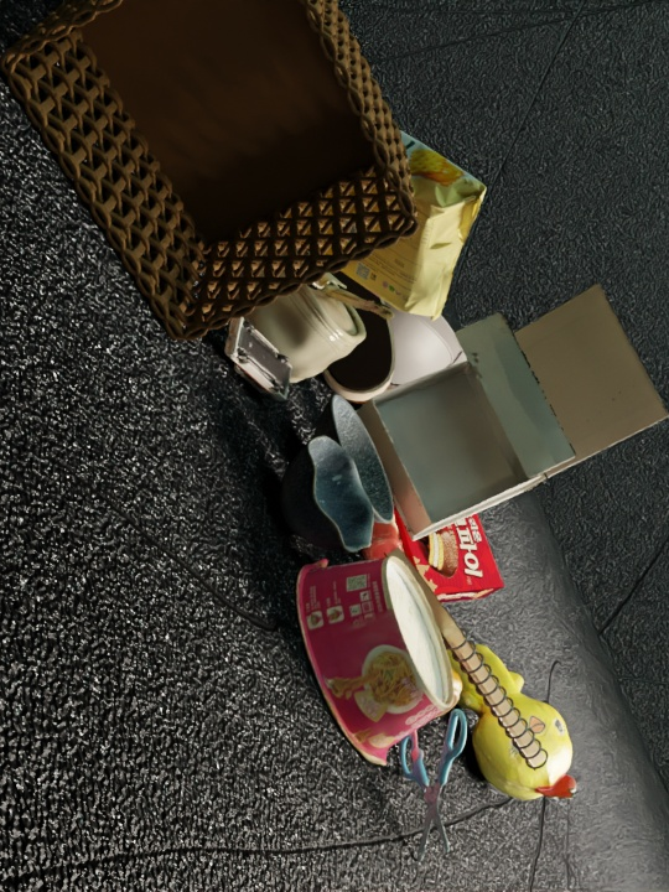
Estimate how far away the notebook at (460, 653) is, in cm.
115.2
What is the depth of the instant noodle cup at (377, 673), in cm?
97.7
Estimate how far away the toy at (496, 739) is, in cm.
130.0
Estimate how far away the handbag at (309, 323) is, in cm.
120.9
